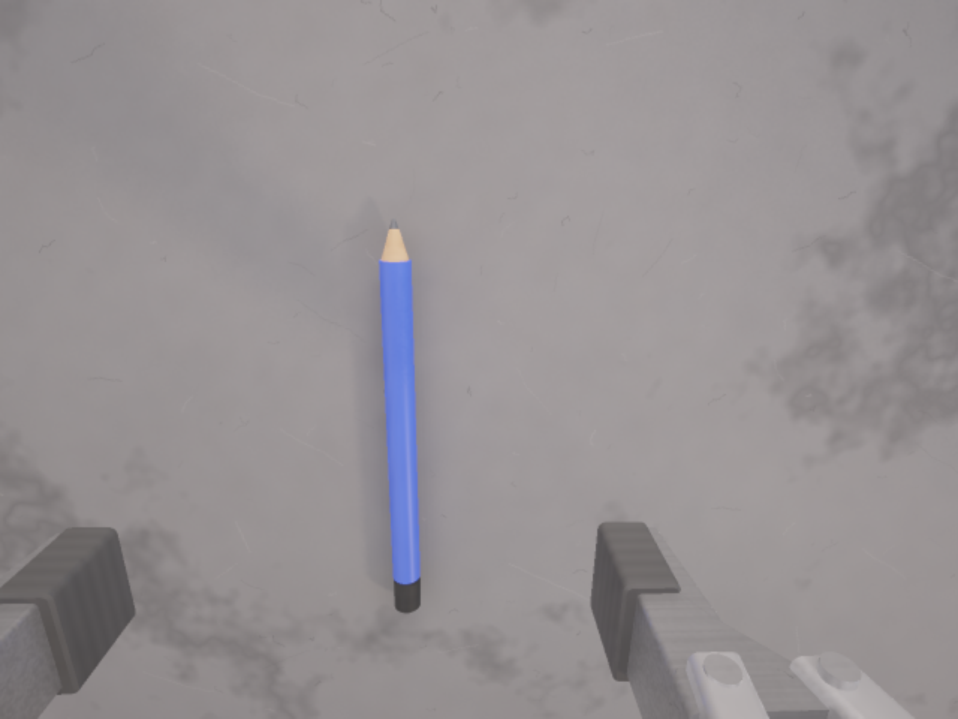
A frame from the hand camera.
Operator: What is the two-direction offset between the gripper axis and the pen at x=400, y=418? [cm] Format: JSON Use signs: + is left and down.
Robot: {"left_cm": -0.4, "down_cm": -1.5}
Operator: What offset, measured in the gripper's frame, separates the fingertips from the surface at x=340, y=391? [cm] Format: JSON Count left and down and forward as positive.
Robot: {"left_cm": 1.2, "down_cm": -1.9, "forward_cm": 4.2}
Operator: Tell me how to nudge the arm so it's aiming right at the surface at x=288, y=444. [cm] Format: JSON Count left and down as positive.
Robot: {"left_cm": 2.6, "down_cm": -0.5}
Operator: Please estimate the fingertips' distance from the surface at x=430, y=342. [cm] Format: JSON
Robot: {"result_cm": 5.4}
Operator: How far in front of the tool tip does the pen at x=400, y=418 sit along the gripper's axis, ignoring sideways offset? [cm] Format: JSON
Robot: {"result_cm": 3.4}
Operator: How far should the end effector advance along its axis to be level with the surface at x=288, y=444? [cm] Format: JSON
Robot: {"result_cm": 4.2}
